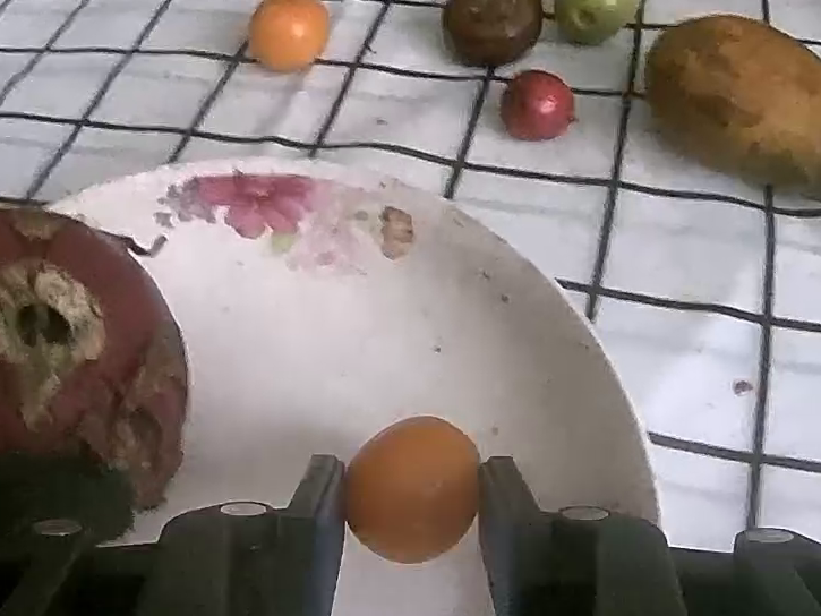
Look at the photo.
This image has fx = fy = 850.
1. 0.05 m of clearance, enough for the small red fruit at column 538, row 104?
yep
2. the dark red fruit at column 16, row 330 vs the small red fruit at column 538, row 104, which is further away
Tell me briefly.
The small red fruit, by depth.
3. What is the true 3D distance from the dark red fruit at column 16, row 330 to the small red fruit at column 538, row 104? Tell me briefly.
It's about 0.164 m.
